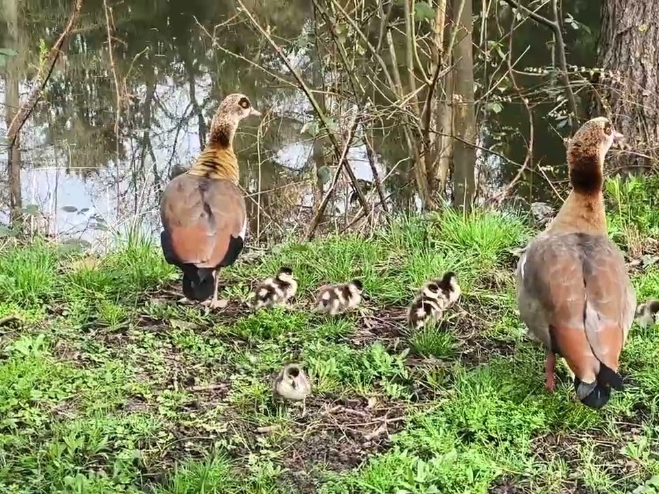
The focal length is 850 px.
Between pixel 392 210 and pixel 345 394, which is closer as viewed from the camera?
pixel 345 394

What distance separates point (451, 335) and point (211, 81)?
30.3 feet

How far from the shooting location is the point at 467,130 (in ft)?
29.5

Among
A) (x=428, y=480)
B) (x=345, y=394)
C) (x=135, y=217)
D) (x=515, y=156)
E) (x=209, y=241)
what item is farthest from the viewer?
(x=515, y=156)

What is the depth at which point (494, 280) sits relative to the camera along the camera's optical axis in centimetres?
563

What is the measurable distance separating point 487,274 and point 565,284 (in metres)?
1.70

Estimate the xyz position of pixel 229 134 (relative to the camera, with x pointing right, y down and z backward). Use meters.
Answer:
(-0.73, -0.82, -6.27)

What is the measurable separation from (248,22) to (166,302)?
385cm

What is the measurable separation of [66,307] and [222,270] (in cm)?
112

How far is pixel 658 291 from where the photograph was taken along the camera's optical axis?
17.1 ft

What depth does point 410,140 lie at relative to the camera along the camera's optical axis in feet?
26.4

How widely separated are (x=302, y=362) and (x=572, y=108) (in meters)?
4.34

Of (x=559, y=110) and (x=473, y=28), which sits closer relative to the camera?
(x=559, y=110)

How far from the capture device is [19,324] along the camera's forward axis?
502 cm

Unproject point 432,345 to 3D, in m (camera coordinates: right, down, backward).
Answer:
(0.57, 0.55, -4.68)

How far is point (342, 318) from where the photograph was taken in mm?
5089

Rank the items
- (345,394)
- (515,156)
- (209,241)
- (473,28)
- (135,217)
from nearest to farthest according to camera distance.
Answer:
(345,394) < (209,241) < (135,217) < (473,28) < (515,156)

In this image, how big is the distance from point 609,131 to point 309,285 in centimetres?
216

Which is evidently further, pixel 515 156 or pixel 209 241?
pixel 515 156

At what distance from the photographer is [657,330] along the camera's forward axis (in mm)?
4756

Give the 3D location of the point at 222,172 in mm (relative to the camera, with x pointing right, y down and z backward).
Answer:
(-739, -514, -5892)

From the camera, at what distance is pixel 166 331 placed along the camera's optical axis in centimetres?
497

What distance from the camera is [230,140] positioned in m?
6.24
